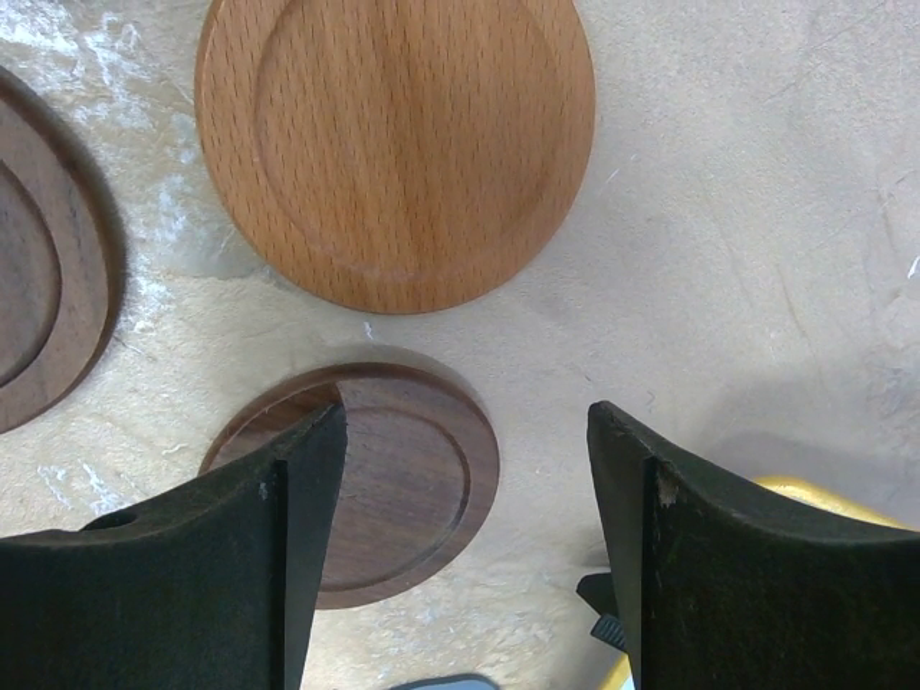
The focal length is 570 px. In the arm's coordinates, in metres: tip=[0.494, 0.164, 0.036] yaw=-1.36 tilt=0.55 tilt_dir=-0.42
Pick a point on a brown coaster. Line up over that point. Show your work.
Brown coaster: pixel (59, 291)
Going straight down, the gripper lands at: (448, 387)
Offset right in the image ≈ -0.087 m
Offset up in the image ≈ 0.039 m
Image right, in the arm's axes = (cos(yaw), sin(yaw)) = (cos(-1.36), sin(-1.36)) = (0.209, -0.978)
Image up, in the arm's axes = (-sin(yaw), cos(yaw)) = (0.978, 0.209)
Move = offset right × image right + offset up × image up = -0.087 × (0.209, -0.978) + 0.039 × (0.978, 0.209) = (0.020, 0.093) m
Goal = tip + move = (0.494, 0.164) + (0.020, 0.093) = (0.514, 0.257) m
Distance to move = √(0.020² + 0.093²) = 0.095 m
Lined up before the move (within 0.02 m)? 0.095 ≥ 0.02, so no
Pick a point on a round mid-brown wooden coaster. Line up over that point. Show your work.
Round mid-brown wooden coaster: pixel (397, 147)
Going straight down, the gripper lands at: (448, 387)
Offset right in the image ≈ -0.011 m
Offset up in the image ≈ 0.066 m
Image right, in the arm's axes = (cos(yaw), sin(yaw)) = (cos(-1.36), sin(-1.36)) = (0.209, -0.978)
Image up, in the arm's axes = (-sin(yaw), cos(yaw)) = (0.978, 0.209)
Move = offset right × image right + offset up × image up = -0.011 × (0.209, -0.978) + 0.066 × (0.978, 0.209) = (0.062, 0.025) m
Goal = tip + move = (0.494, 0.164) + (0.062, 0.025) = (0.556, 0.189) m
Distance to move = √(0.062² + 0.025²) = 0.067 m
Lined up before the move (within 0.02 m)? 0.067 ≥ 0.02, so no
